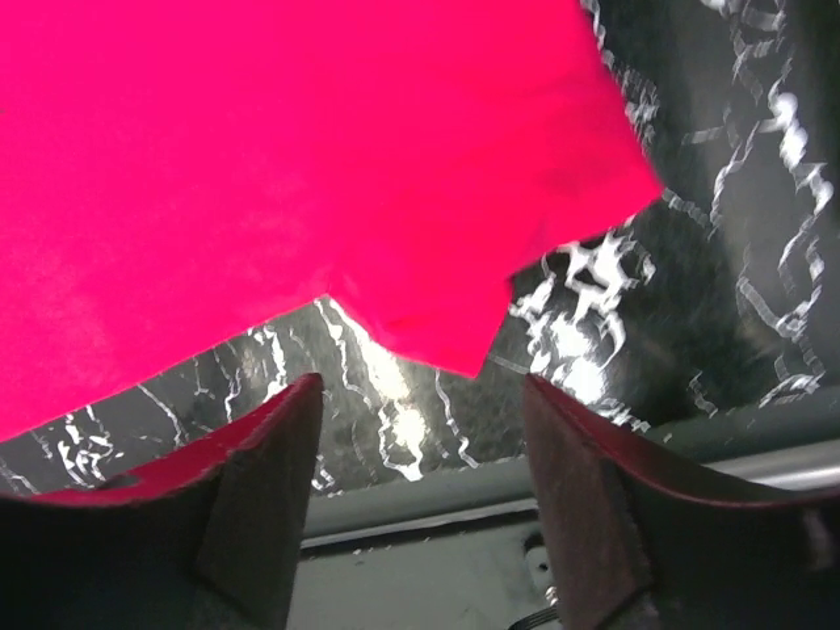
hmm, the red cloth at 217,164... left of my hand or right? Left.
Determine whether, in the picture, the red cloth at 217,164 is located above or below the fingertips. Above.
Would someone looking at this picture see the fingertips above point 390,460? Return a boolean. True.
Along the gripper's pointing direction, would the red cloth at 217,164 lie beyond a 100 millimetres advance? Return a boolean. True
